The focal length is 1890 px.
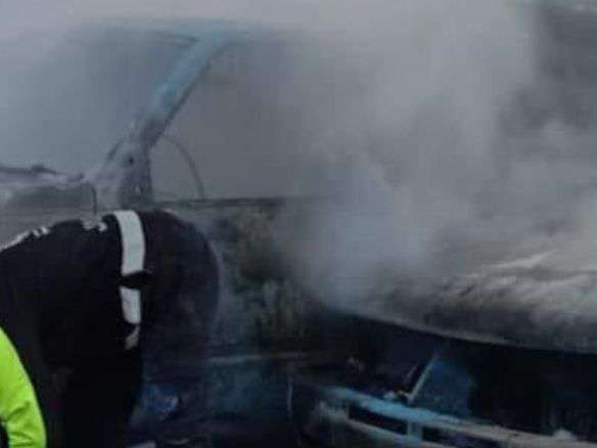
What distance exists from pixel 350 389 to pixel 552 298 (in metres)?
0.83

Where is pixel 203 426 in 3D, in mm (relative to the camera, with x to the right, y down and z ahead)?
(-256, 548, 5139)

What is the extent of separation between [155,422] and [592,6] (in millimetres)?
2826

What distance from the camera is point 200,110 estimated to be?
629 centimetres

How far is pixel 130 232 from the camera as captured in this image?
4.94 metres

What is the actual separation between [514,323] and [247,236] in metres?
1.10

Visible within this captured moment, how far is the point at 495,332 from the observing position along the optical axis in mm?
5619

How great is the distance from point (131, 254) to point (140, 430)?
1331mm

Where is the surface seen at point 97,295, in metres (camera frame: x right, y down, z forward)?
(-0.53, 0.19, 4.96)

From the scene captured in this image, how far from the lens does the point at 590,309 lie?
546cm

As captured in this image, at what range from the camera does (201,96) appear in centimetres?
631

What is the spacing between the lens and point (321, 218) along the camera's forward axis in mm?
6431

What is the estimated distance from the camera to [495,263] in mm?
6028

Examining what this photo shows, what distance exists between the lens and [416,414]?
18.8 ft

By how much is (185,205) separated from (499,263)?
1.02m

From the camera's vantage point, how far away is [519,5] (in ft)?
23.1

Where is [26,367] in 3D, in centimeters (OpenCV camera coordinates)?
(-65, 35, 451)

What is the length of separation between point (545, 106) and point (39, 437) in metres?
3.09
